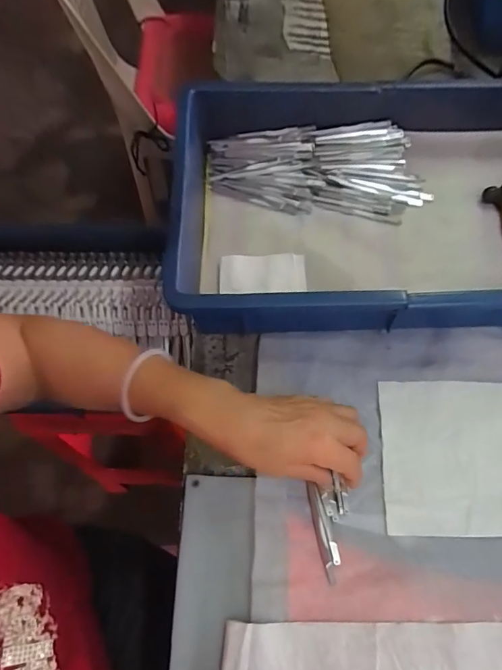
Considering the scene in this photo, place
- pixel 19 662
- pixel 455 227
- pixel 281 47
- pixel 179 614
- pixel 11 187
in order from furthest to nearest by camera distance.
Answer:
pixel 11 187
pixel 281 47
pixel 455 227
pixel 179 614
pixel 19 662

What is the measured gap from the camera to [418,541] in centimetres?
31.0

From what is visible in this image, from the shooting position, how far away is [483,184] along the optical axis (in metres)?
0.511

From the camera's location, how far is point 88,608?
36.4 centimetres

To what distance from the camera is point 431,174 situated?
523 mm

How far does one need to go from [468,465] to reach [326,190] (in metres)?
0.355

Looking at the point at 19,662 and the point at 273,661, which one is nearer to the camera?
the point at 19,662

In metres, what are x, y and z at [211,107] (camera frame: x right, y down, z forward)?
(-0.036, -0.238, 0.526)

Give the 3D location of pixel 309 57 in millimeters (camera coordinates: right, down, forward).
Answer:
(96, -381, 684)

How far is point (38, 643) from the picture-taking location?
0.225 meters

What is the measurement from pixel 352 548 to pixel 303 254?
31.6 centimetres

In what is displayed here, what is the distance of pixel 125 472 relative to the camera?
855 millimetres

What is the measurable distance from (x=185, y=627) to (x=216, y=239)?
0.404 meters

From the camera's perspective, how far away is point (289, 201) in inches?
20.34

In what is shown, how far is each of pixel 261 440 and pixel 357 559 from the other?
0.492 ft

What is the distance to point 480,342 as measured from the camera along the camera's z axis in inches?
15.80

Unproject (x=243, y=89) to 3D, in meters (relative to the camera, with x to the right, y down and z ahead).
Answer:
(0.000, -0.252, 0.515)

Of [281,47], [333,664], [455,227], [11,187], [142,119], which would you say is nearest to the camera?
[333,664]

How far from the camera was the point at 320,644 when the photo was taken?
0.270 meters

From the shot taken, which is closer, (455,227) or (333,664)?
(333,664)

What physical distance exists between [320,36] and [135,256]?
42.7cm

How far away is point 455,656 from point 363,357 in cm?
28.3

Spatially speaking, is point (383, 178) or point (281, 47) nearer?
point (383, 178)
